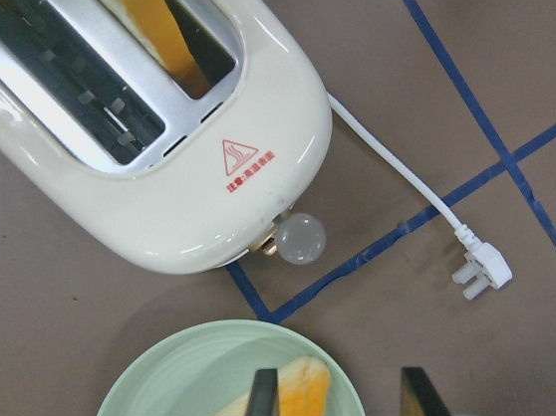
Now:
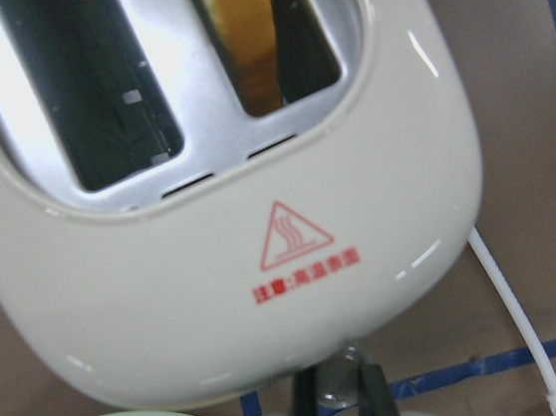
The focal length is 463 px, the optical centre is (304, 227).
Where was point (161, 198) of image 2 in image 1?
[163, 156]
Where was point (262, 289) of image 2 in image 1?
[231, 184]
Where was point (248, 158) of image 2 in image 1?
[201, 122]
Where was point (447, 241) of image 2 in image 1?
[319, 133]
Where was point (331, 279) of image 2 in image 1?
[263, 169]
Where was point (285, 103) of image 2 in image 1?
[211, 87]
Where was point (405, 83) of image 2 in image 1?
[269, 57]
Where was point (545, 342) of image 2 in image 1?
[443, 197]
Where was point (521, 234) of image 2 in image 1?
[405, 128]
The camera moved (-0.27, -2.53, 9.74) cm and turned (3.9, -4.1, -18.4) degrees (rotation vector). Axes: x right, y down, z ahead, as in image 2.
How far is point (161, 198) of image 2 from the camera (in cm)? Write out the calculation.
In image 1: (163, 156)
Lens distortion: small
Without the rotation = (163, 156) rotated by (-3.9, 4.1, 18.4) degrees = (223, 154)
Parallax in x = 223 - 161 = 62 px
Pixels from centre = 223 - 304 = -81 px
Depth = (focal length * move right - pixels from centre * move ahead) / parallax = (463 * (-0.27) - (-81) * 9.74) / 62 = (-125.01 - (-788.94)) / 62 = 663.93 / 62 = 10.7 cm
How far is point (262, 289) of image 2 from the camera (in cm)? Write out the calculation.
In image 1: (231, 184)
Lens distortion: small
Without the rotation = (231, 184) rotated by (-3.9, 4.1, 18.4) degrees = (276, 200)
Parallax in y = 200 - 289 = -89 px
Pixels from centre = 200 - 227 = -27 px
Depth = (focal length * move down - pixels from centre * move ahead) / parallax = (463 * (-2.53) - (-27) * 9.74) / (-89) = (-1171.39 - (-262.98)) / (-89) = -908.41 / (-89) = 10.2 cm
